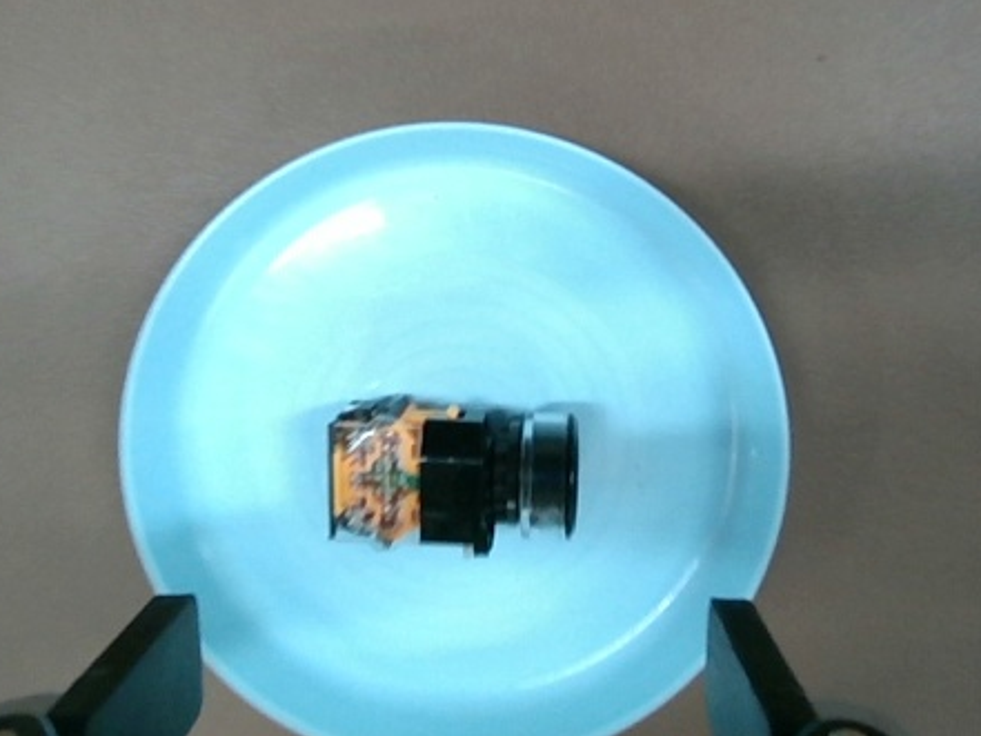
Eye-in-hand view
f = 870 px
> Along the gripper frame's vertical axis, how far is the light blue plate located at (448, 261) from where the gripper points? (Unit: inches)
up by 2.8 inches
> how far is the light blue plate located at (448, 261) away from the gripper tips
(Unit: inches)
4.4 inches
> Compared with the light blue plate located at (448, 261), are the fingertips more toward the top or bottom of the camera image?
bottom
